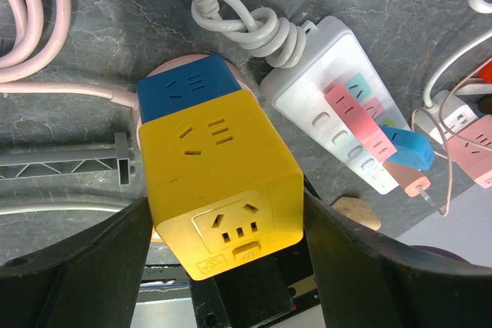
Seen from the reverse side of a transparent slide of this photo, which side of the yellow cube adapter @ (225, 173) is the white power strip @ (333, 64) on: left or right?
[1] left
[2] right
1

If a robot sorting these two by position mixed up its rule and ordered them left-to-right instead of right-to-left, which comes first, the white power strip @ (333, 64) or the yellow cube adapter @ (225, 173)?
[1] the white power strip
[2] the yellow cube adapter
2

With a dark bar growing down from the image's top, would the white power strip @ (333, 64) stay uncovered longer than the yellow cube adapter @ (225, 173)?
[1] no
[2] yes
1

